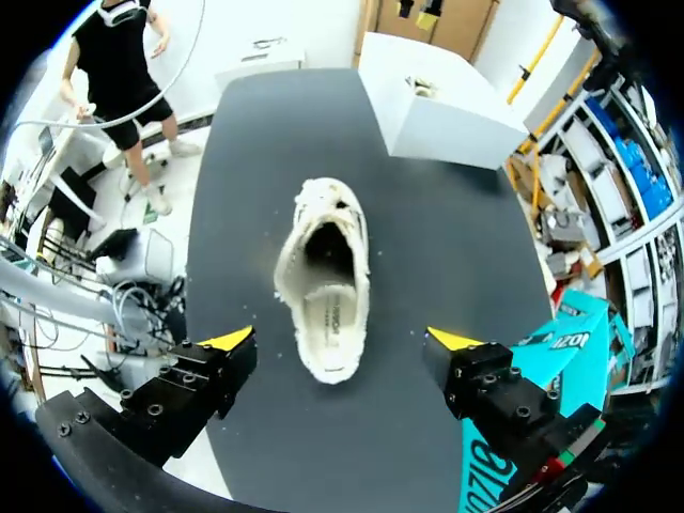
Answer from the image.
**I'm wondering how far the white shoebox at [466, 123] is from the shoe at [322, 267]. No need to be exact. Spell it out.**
Three hundred forty-four millimetres.

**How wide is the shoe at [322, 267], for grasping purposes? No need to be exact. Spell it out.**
Ninety-one millimetres.

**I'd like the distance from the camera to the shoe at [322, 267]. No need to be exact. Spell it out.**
Two hundred sixty-five millimetres.

